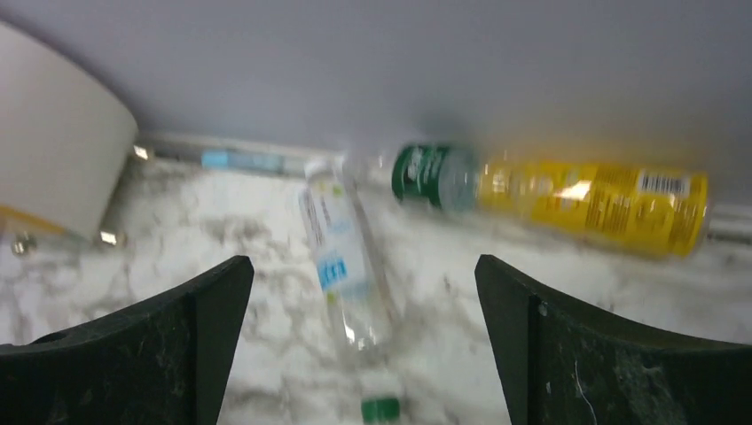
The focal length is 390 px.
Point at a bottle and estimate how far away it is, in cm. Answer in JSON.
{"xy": [340, 239], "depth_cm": 36.0}
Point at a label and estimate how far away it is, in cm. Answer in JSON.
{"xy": [630, 207], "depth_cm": 29.1}
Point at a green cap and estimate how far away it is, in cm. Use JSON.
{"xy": [379, 409], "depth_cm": 31.2}
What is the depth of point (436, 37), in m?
0.252
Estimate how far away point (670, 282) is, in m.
0.326
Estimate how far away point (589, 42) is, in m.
0.223
